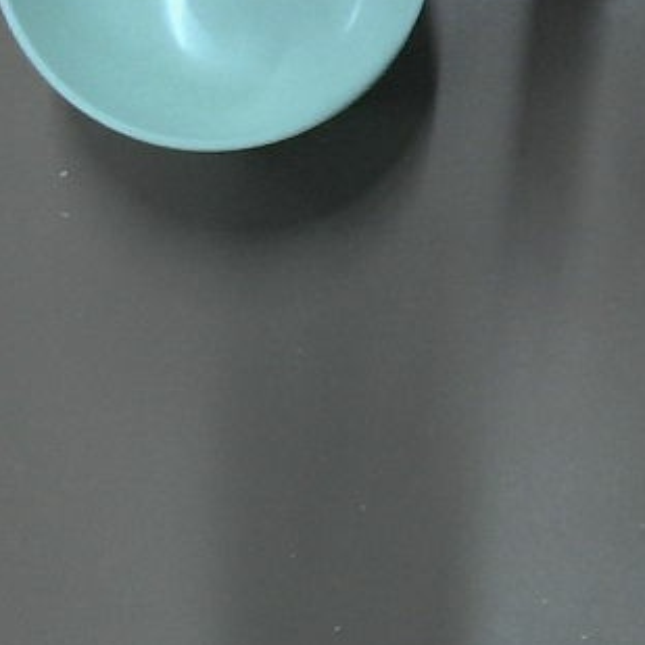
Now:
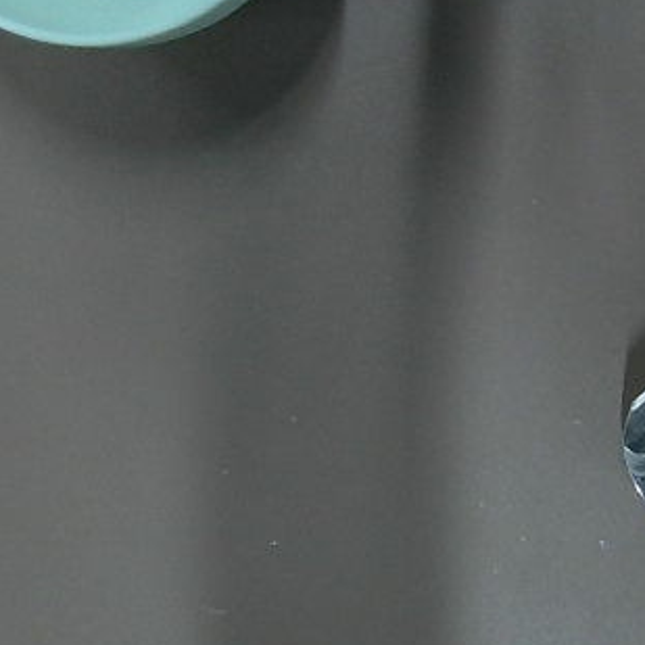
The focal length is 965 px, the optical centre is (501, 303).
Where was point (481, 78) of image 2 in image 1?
[566, 182]
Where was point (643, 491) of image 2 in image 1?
out of view
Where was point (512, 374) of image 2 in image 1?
[581, 475]
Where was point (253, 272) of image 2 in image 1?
[331, 360]
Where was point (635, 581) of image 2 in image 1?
out of view
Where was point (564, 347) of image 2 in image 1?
[634, 451]
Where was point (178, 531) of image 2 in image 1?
[242, 611]
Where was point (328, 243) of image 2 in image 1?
[406, 336]
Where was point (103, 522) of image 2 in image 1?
[168, 599]
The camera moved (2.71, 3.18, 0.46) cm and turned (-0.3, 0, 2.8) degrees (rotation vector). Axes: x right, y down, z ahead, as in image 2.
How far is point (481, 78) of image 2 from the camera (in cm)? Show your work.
Same point in image 1: (566, 182)
Lens distortion: small
Without the rotation = (566, 182) rotated by (0.3, 0, -2.8) degrees = (560, 174)
Parallax in y = 174 - 78 = 96 px
Pixels from centre = 174 - 303 = -129 px
Depth = (focal length * move down - pixels from centre * move ahead) / parallax = (965 * 3.18 - (-129) * 0.46) / 96 = (3068.7 - (-59.34)) / 96 = 3128.04 / 96 = 32.6 cm
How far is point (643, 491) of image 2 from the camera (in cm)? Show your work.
Same point in image 1: out of view, so can't triangulate
Depth ~ 32.4 cm
